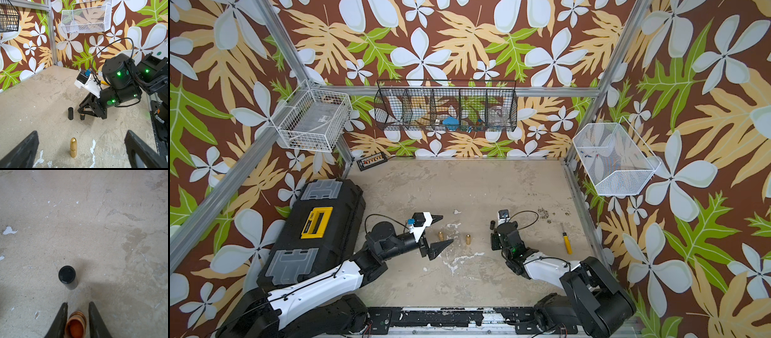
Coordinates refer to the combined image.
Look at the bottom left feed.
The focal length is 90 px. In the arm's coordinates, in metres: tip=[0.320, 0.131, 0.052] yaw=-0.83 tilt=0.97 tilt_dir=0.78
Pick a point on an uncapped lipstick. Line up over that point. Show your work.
Uncapped lipstick: pixel (75, 325)
Spot straight below the gripper: (79, 308)
Error right in the picture ≈ -0.002 m
Error up in the picture ≈ -0.014 m
Picture right, in the arm's axes = (cos(yaw), sin(yaw)) = (cos(-0.83), sin(-0.83)) = (0.675, -0.738)
Picture up, in the arm's axes = (-sin(yaw), cos(yaw)) = (0.738, 0.675)
Move = error right × picture right + error up × picture up = -0.002 × (0.675, -0.738) + (-0.014) × (0.738, 0.675) = (-0.012, -0.008) m
Target = tip + move = (0.320, 0.131) + (-0.012, -0.008) = (0.308, 0.123) m
Length of the move = √((-0.012)² + (-0.008)²) = 0.014 m
Lined up to begin with (within 0.02 m)? 0.014 < 0.02, so yes
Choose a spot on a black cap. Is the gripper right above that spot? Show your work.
Black cap: pixel (68, 277)
Spot straight below the gripper: (79, 308)
Error right in the picture ≈ -0.010 m
Error up in the picture ≈ 0.029 m
Picture right, in the arm's axes = (cos(yaw), sin(yaw)) = (cos(-0.83), sin(-0.83)) = (0.675, -0.738)
Picture up, in the arm's axes = (-sin(yaw), cos(yaw)) = (0.738, 0.675)
Move = error right × picture right + error up × picture up = -0.010 × (0.675, -0.738) + 0.029 × (0.738, 0.675) = (0.015, 0.027) m
Target = tip + move = (0.320, 0.131) + (0.015, 0.027) = (0.335, 0.158) m
Length of the move = √(0.015² + 0.027²) = 0.031 m
Lined up (within 0.02 m)? 0.031 ≥ 0.02, so no
